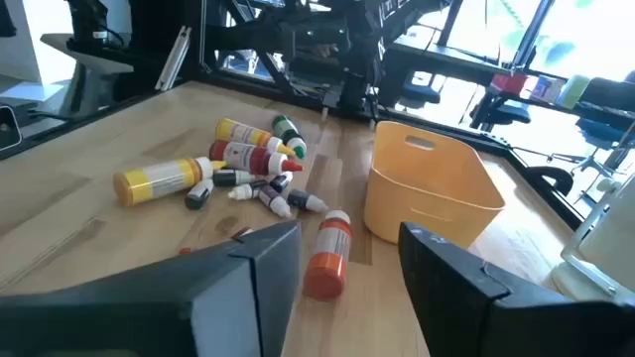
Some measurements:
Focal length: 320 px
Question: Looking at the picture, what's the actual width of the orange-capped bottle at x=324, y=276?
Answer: ~3 centimeters

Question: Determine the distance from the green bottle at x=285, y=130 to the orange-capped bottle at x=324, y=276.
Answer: ~31 centimeters

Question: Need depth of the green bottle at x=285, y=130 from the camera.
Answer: ~52 centimeters

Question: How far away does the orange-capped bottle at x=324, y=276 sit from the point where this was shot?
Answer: ~26 centimeters

